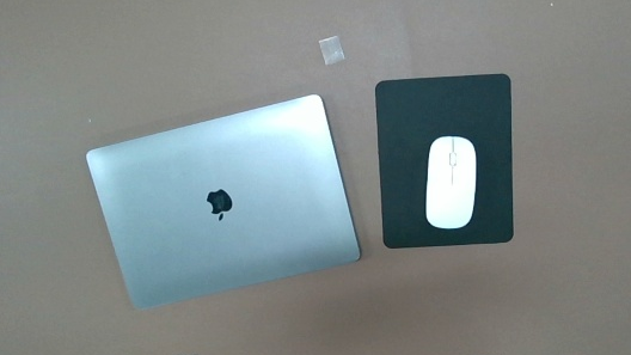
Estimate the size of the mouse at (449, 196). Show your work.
Real size ≈ 11.3 cm
Edges: (448, 229), (453, 137)
Apparent size = √((453 - 448)² + (229 - 137)²) = 92 px
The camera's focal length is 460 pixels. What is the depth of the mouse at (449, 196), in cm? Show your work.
Depth = focal length × real size / apparent size = 460 × 11.3 / 92 = 56.5 cm
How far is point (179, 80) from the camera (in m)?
0.564
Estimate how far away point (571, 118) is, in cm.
55.7
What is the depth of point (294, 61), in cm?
55.6
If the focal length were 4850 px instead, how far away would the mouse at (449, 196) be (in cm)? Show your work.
Depth = focal length × real size / apparent size = 4850 × 11.3 / 92 = 595.7 cm
